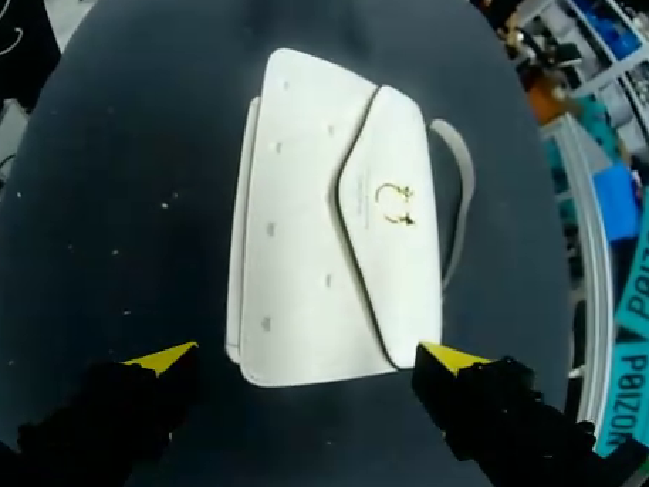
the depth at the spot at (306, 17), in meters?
0.263 m
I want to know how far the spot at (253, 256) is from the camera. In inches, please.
5.4 in
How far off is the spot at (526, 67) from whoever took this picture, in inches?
59.4 in
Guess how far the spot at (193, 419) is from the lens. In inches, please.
6.1 in
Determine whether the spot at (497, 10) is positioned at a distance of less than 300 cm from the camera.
yes
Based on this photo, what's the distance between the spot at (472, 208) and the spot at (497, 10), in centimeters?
253.2 cm
